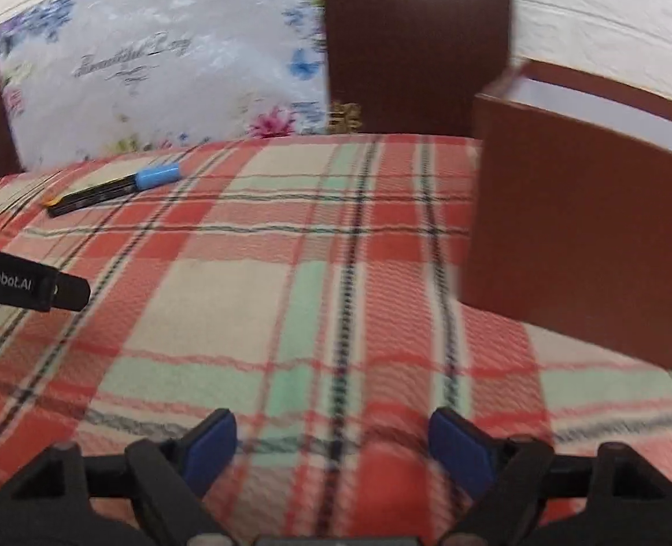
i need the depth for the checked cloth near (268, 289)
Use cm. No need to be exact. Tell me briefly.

It's 23 centimetres away.

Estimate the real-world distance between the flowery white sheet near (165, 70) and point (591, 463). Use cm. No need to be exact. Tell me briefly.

My estimate is 53 centimetres.

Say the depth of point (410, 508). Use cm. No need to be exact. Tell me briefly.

Point (410, 508) sits about 12 centimetres away.

